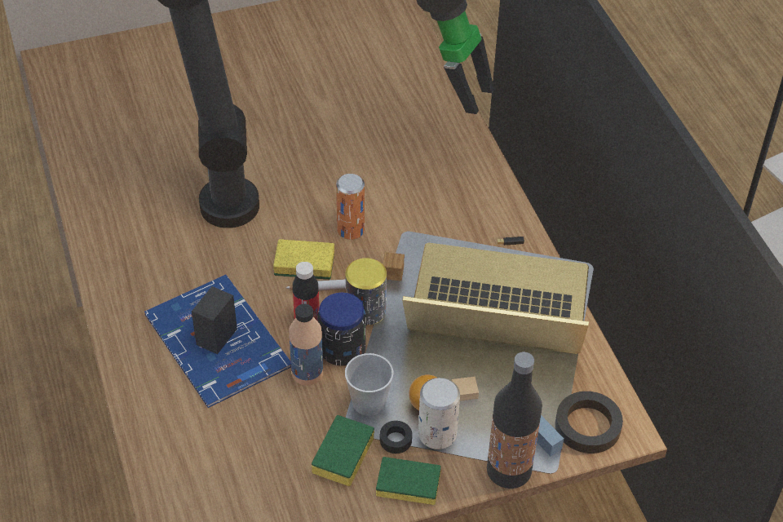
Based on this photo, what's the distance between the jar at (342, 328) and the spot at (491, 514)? Approx. 1.06 metres
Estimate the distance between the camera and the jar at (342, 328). Approx. 2.40 metres
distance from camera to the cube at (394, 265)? Approx. 2.59 metres
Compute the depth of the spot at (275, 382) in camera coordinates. Approx. 2.46 metres
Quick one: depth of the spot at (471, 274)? Approx. 2.61 metres
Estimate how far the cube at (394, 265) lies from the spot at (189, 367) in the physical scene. Approx. 0.42 metres
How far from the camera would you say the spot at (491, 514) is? Approx. 3.29 metres
